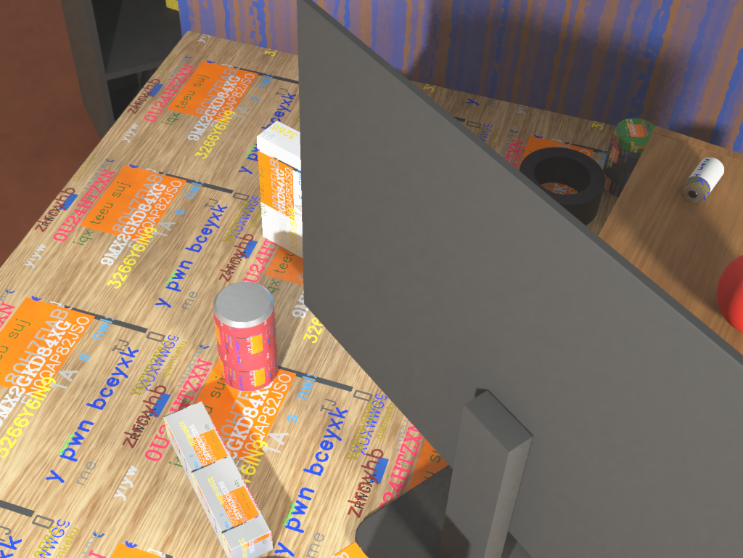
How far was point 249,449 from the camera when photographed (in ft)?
3.69

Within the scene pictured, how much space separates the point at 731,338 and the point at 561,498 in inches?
9.38

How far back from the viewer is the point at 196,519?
106.4cm

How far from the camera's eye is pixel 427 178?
778mm

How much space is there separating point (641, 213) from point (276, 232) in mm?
486

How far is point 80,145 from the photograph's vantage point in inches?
96.92

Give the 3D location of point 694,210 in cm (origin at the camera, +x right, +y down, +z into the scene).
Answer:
(32.8, -7.0, 104.1)

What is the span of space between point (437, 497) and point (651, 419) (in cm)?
44.2

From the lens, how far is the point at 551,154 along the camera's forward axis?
140.2 centimetres

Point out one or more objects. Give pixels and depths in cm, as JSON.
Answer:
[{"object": "box", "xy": [218, 483], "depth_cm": 105.1}]

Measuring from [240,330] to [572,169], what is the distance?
0.56m

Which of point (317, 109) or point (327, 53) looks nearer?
point (327, 53)

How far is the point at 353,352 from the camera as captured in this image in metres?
1.04

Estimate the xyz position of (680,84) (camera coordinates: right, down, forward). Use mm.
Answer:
(435, -273, 1442)

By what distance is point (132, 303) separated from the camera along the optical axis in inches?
49.62

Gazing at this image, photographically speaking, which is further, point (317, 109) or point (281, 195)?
point (281, 195)

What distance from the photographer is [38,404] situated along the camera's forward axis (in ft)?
3.79

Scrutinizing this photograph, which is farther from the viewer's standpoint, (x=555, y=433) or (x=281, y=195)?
(x=281, y=195)
